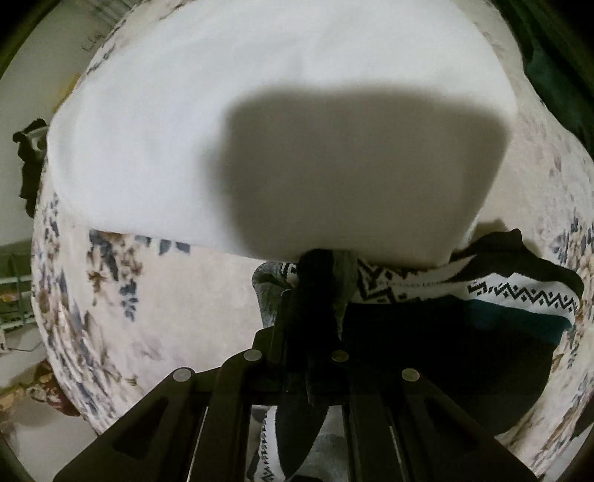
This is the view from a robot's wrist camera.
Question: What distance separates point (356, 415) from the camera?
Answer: 47 mm.

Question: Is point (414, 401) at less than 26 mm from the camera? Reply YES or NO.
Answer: NO.

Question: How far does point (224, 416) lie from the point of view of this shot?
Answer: 45 mm.

